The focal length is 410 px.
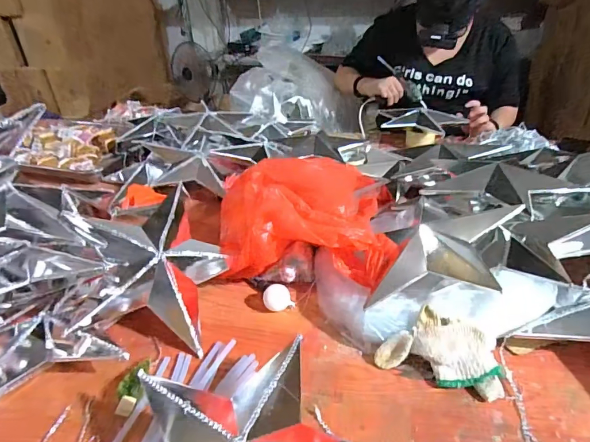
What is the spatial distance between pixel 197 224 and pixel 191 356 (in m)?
0.38

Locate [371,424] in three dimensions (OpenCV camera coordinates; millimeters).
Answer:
(85, 224, 447)

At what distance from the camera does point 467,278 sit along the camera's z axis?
482mm

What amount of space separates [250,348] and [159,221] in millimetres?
222

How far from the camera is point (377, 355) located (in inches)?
20.24

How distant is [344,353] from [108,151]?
3.243 feet

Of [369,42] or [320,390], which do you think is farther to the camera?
[369,42]

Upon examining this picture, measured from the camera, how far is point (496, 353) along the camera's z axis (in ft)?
1.60

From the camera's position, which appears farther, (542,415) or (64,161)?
(64,161)

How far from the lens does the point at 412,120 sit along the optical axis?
119.3cm

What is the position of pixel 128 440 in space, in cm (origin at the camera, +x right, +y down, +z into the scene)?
(-17.8, 23.6, 44.6)

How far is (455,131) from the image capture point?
1.19 meters

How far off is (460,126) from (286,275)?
32.28 inches

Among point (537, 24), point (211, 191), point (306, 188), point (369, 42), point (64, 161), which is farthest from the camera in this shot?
point (369, 42)

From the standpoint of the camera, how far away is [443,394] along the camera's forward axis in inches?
18.58

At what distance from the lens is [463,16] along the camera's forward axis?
1.15m

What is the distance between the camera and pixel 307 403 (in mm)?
468

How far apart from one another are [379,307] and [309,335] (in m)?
0.11

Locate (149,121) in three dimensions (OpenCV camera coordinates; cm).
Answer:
(-40.1, -27.6, 114.9)

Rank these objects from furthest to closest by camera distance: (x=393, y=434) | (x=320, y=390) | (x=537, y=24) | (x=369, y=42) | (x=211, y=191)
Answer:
(x=369, y=42)
(x=537, y=24)
(x=211, y=191)
(x=320, y=390)
(x=393, y=434)

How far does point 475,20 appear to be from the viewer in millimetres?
1238

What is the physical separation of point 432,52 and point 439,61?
37 mm

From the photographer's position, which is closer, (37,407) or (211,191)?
(37,407)
